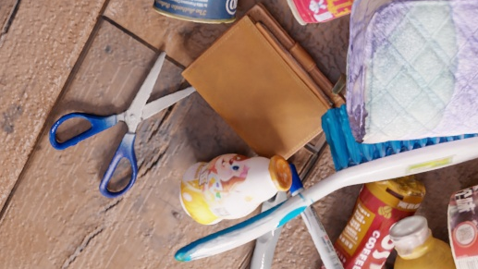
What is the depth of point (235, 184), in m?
0.788
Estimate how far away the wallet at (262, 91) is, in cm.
80.6
